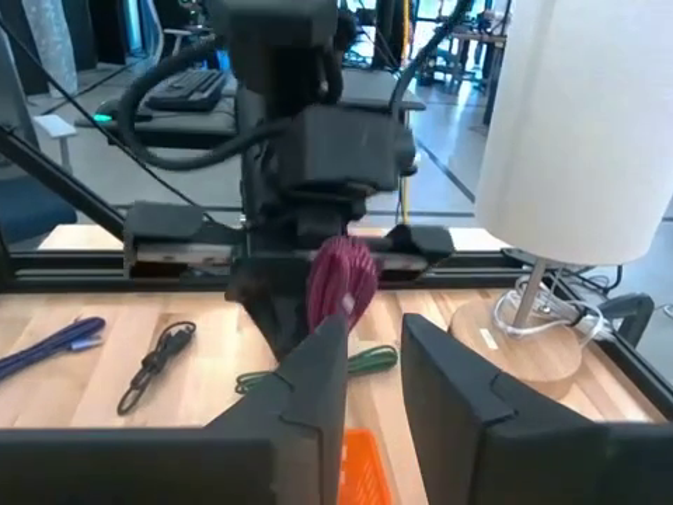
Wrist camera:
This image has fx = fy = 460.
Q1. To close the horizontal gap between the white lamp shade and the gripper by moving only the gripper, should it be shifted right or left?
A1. right

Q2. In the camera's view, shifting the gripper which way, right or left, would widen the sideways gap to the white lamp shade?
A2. left

